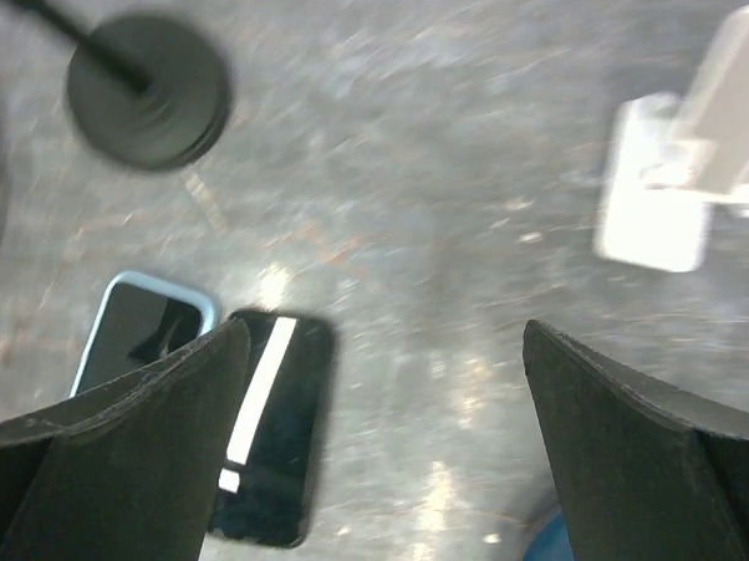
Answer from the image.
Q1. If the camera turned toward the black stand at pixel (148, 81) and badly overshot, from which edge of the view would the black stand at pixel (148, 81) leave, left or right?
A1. Right.

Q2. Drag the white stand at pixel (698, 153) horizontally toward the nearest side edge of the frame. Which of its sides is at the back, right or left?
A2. Left.

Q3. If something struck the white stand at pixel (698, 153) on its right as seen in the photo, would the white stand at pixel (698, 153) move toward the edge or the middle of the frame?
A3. The middle.

